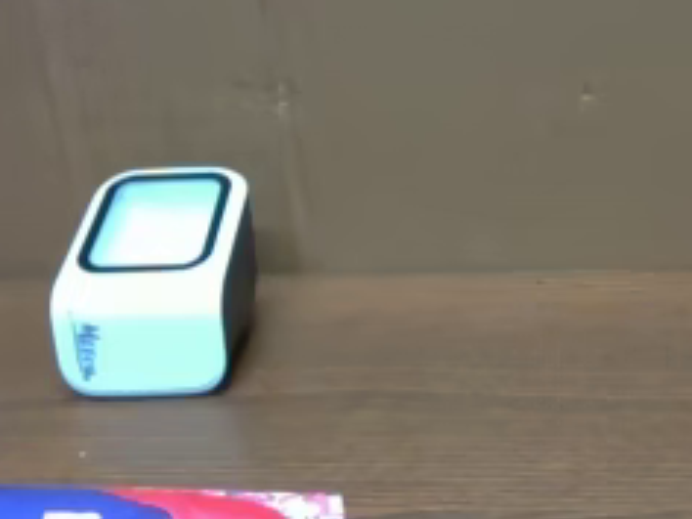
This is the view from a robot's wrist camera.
which nearer pixel x=215, y=517 vs pixel x=628, y=247:
pixel x=215, y=517
which nearer pixel x=347, y=497 vs pixel x=517, y=312:
pixel x=347, y=497
estimated depth of pixel x=458, y=48 (cm):
59
pixel x=347, y=497–pixel x=611, y=10 distance (cm):
33
depth of pixel x=611, y=10 (cm):
56
3D distance between pixel x=458, y=48 and pixel x=215, y=517 (cm):
37
estimated 3D distance, pixel x=517, y=312 to pixel x=628, y=247 (cm):
10
camera range to pixel x=362, y=291 (cm):
63
